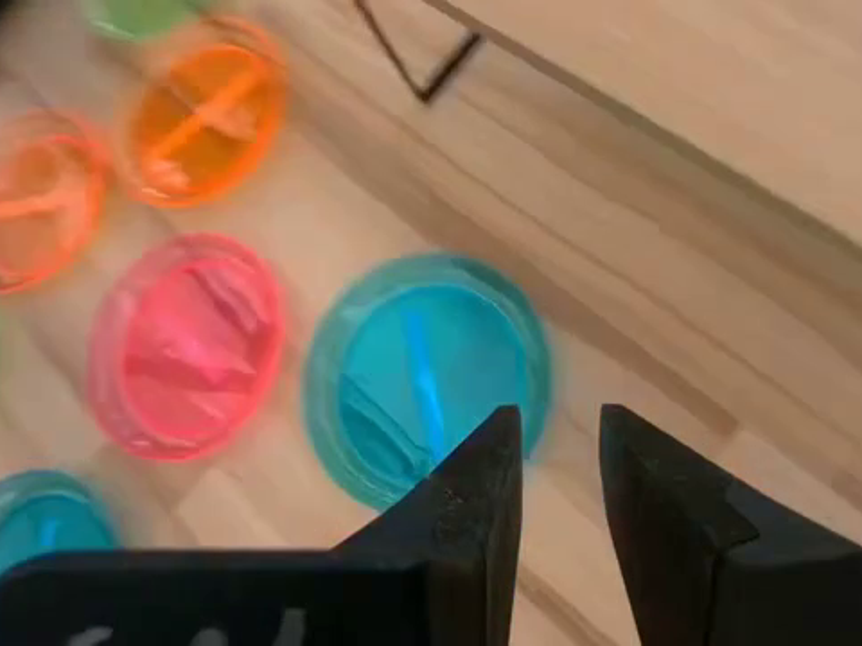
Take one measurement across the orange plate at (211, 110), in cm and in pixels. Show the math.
Physical span ≈ 14.6 cm
Edge pixels: (137, 186), (275, 58)
Span in the image = √((275 - 137)² + (186 - 58)²) = 188 px
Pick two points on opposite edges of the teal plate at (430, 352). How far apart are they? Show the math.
Physical span ≈ 16.0 cm
Edge pixels: (306, 415), (542, 328)
Span in the image = √((542 - 306)² + (415 - 328)²) = 252 px
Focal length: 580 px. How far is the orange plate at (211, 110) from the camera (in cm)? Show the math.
Depth = focal length × physical span / span in the image = 580 × 14.6 / 188 = 45.0 cm
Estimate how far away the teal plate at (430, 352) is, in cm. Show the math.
Depth = focal length × physical span / span in the image = 580 × 16.0 / 252 = 36.8 cm
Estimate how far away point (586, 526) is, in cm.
31.6
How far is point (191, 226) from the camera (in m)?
0.426
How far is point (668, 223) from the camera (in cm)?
34.1
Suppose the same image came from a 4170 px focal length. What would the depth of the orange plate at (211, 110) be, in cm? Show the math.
Depth = focal length × physical span / span in the image = 4170 × 14.6 / 188 = 323.8 cm
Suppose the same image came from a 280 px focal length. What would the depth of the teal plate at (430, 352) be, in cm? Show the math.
Depth = focal length × physical span / span in the image = 280 × 16.0 / 252 = 17.8 cm
